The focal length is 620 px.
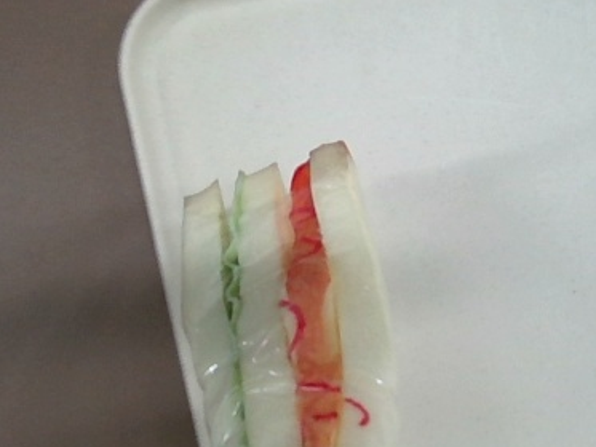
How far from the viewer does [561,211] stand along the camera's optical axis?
241mm

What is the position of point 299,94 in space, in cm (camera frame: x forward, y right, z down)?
(24.8, 0.1, -4.9)

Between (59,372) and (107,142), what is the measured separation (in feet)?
0.324

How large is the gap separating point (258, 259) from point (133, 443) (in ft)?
0.484

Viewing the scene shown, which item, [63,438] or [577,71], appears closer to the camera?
[577,71]

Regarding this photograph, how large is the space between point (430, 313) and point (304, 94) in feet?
0.329

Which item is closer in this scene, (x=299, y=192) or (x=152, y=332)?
(x=299, y=192)

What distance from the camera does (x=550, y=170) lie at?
0.241 metres

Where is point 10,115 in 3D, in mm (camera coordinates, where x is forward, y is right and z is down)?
(262, -114, -42)

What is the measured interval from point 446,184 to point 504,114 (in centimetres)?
3.5

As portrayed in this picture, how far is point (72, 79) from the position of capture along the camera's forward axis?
25.9 cm

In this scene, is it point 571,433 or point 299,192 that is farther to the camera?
point 571,433

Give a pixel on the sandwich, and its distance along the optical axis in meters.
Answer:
[290,375], 0.139 meters

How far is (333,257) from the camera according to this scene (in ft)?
0.516

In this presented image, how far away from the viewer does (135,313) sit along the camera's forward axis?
26.1cm

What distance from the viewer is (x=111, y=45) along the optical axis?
0.257 m

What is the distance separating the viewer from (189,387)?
10.26 inches

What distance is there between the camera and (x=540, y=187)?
24.2 centimetres
